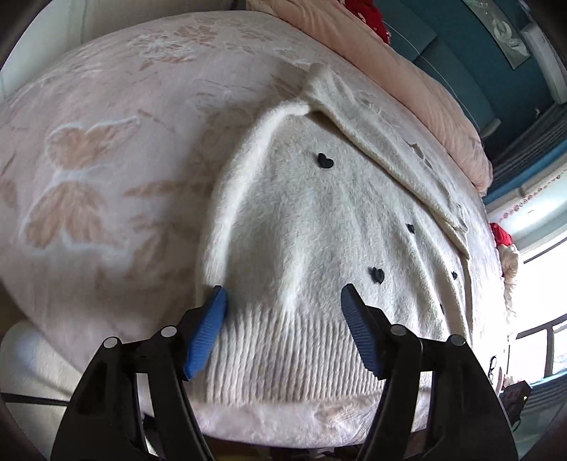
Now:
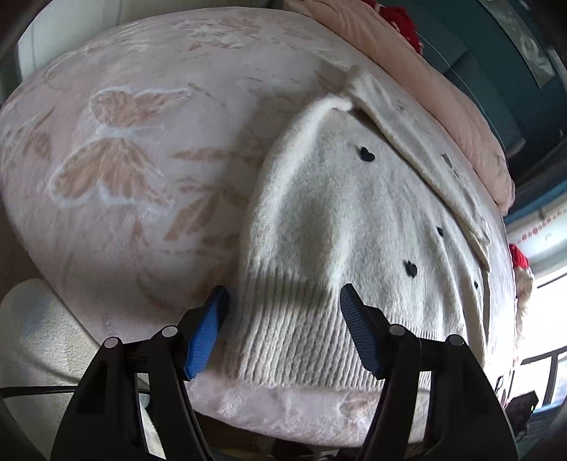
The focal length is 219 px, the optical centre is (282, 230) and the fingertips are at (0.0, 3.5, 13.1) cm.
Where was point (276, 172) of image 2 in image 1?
[225, 202]
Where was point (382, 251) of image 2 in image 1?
[342, 264]
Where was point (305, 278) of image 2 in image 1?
[258, 306]
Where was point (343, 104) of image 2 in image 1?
[300, 109]
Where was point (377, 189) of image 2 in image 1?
[337, 197]
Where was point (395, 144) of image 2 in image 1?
[358, 143]
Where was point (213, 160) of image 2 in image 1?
[161, 194]
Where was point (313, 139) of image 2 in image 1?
[263, 156]
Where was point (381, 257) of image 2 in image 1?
[341, 270]
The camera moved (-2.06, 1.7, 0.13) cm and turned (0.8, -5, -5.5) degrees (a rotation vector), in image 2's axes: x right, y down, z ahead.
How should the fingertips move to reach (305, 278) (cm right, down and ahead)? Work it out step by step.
Same point in image 1: (258, 306)
Lens distortion: small
Corrected for the turn = (258, 306) rotated by (-0.8, 5, 5.5) degrees = (270, 307)
Disparity in x = 270 - 305 = -35 px
Pixels from centre = 270 - 282 = -12 px
Depth = (focal length × move right - pixels from centre × move ahead) / disparity = (219 × (-2.06) - (-12) × 0.13) / (-35) = (-451.14 - (-1.56)) / (-35) = -449.58 / (-35) = 12.8 cm
Right of the camera = (x - centre x) × depth / focal length = (305 - 282) × 12.8 / 219 = 1.3 cm
Down from the camera = (y - centre y) × depth / focal length = (278 - 230) × 12.8 / 219 = 2.8 cm
Offset = (right, down, depth) - fingertips = (1.3, 2.8, 12.8) - (0.0, 3.5, 13.1) = (1.3, -0.7, -0.3) cm
Between the fingers? yes
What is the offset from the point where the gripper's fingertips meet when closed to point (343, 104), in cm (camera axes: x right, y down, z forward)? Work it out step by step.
Same point in image 1: (300, 109)
Lens distortion: too large to triangulate
Depth ≈ 23.3 cm
Right of the camera ≈ 7.7 cm
Down from the camera ≈ -15.7 cm
Offset = (right, down, depth) - fingertips = (7.7, -15.7, 23.3) - (0.0, 3.5, 13.1) = (7.7, -19.2, 10.2) cm
Between the fingers? no
